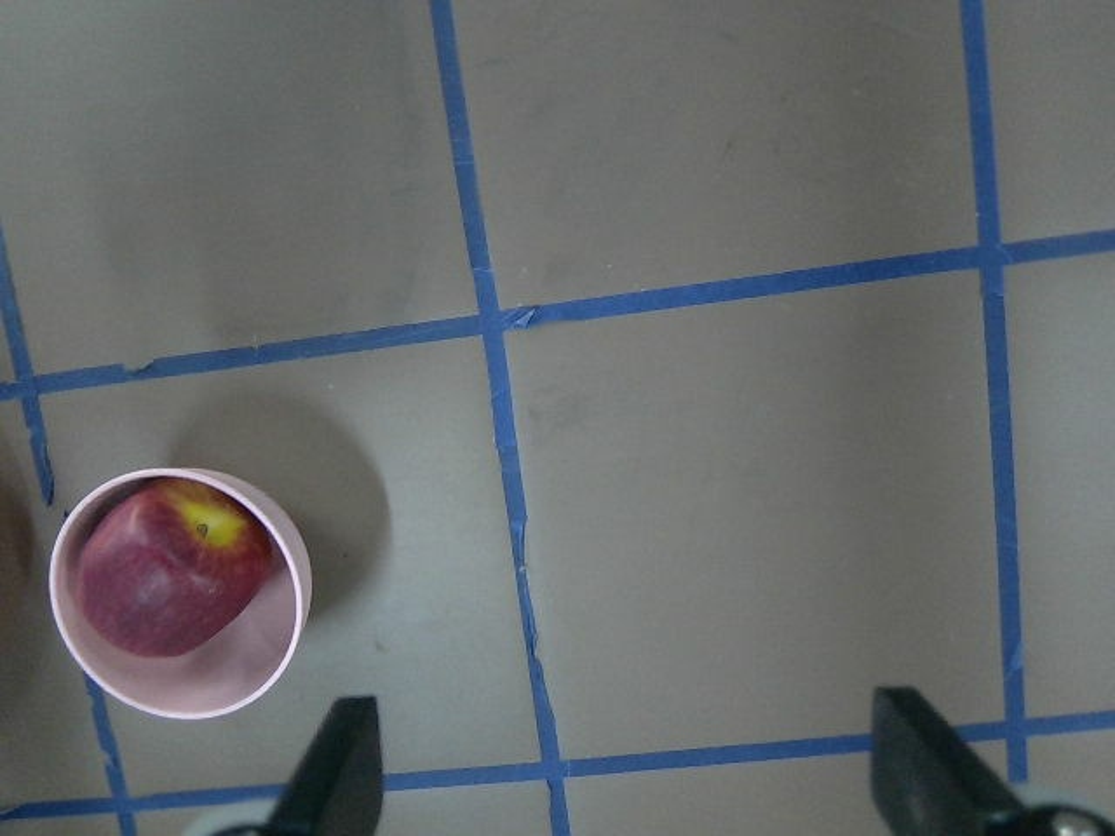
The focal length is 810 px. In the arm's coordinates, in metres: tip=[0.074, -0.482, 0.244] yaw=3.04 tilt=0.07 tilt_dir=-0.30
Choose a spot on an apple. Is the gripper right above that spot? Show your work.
Apple: at (176, 561)
Going straight down, the gripper lands at: (623, 493)
Gap right in the picture ≈ -0.193 m
Gap up in the picture ≈ -0.016 m
Picture right, in the arm's axes = (cos(yaw), sin(yaw)) = (cos(3.04), sin(3.04)) = (-0.995, 0.101)
Picture up, in the arm's axes = (-sin(yaw), cos(yaw)) = (-0.101, -0.995)
Move = gap right × picture right + gap up × picture up = -0.193 × (-0.995, 0.101) + (-0.016) × (-0.101, -0.995) = (0.194, -0.004) m
Target = tip + move = (0.074, -0.482) + (0.194, -0.004) = (0.268, -0.486) m
Length of the move = √(0.194² + (-0.004)²) = 0.194 m
Lined up (within 0.02 m)? 0.194 ≥ 0.02, so no
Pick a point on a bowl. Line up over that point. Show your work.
Bowl: at (230, 671)
Going straight down, the gripper lands at: (623, 493)
Gap right in the picture ≈ -0.196 m
Gap up in the picture ≈ -0.083 m
Picture right, in the arm's axes = (cos(yaw), sin(yaw)) = (cos(3.04), sin(3.04)) = (-0.995, 0.101)
Picture up, in the arm's axes = (-sin(yaw), cos(yaw)) = (-0.101, -0.995)
Move = gap right × picture right + gap up × picture up = -0.196 × (-0.995, 0.101) + (-0.083) × (-0.101, -0.995) = (0.203, 0.063) m
Target = tip + move = (0.074, -0.482) + (0.203, 0.063) = (0.277, -0.419) m
Length of the move = √(0.203² + 0.063²) = 0.213 m
Lined up before moving (within 0.02 m)? 0.213 ≥ 0.02, so no
